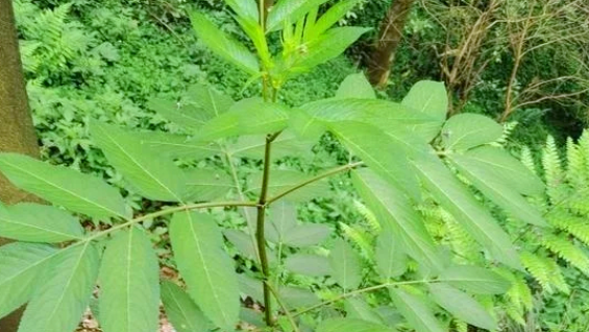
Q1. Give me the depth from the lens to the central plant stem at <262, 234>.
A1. approximately 654 mm

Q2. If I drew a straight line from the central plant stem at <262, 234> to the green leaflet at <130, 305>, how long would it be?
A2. approximately 166 mm

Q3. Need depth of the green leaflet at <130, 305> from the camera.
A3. approximately 522 mm

